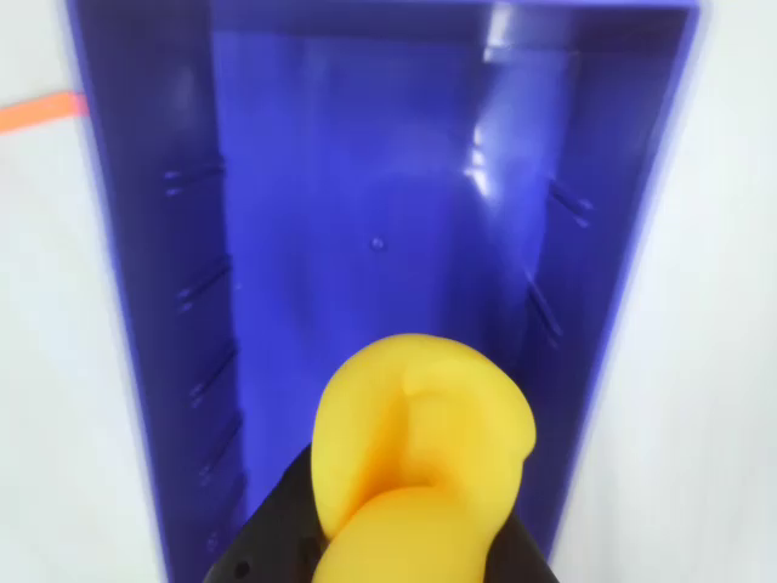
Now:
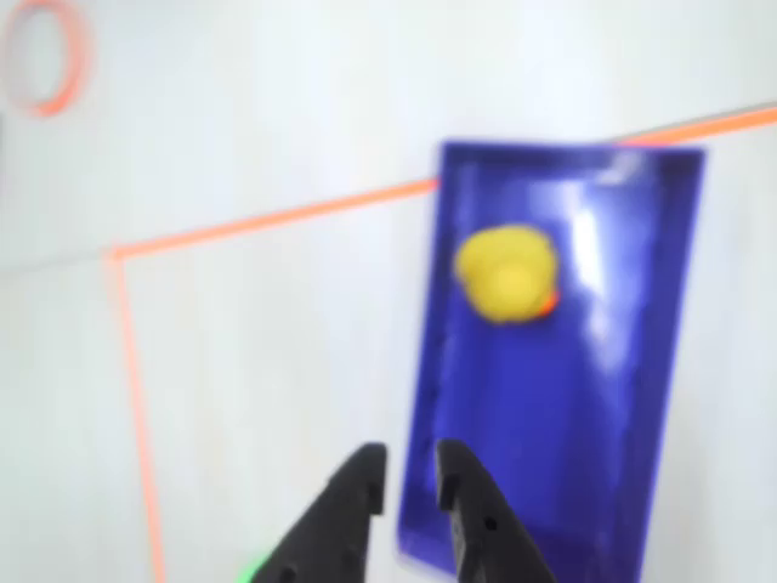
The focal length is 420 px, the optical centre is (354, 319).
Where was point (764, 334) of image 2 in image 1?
[688, 282]
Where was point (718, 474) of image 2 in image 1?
[607, 456]
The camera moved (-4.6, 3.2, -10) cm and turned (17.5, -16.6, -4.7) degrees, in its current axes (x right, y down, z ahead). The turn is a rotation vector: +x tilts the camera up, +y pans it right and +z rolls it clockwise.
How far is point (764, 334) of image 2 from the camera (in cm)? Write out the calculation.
In image 1: (688, 282)
Lens distortion: small
Corrected for the turn = (688, 282) rotated by (-17.5, 16.6, 4.7) degrees = (973, 470)
Disparity in x = 973 - 764 = 209 px
Pixels from centre = 973 - 354 = 619 px
Depth = (focal length × move right - pixels from centre × move ahead) / disparity = (420 × (-4.6) - 619 × (-10)) / 209 = (-1932 - (-6190)) / 209 = 4258 / 209 = 20.4 cm
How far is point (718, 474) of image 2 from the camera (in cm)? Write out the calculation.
In image 1: (607, 456)
Lens distortion: small
Corrected for the turn = (607, 456) rotated by (-17.5, 16.6, 4.7) degrees = (879, 737)
Disparity in y = 737 - 474 = 263 px
Pixels from centre = 737 - 319 = 418 px
Depth = (focal length × move down - pixels from centre × move ahead) / disparity = (420 × 3.2 - 418 × (-10)) / 263 = (1344 - (-4180)) / 263 = 5524 / 263 = 21.0 cm
